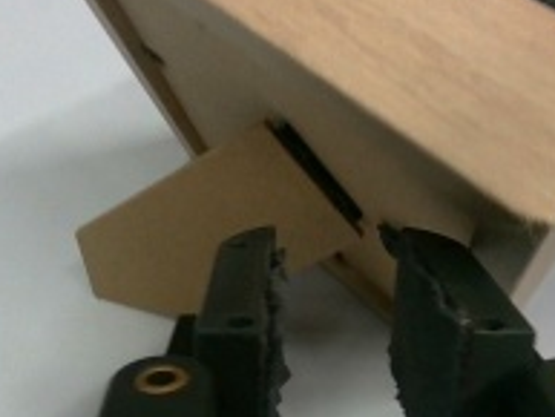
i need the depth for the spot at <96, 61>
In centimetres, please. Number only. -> 25.6
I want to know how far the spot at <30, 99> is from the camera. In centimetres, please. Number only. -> 24.0
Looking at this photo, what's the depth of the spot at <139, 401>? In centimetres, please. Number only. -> 6.8
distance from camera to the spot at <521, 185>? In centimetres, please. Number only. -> 7.4
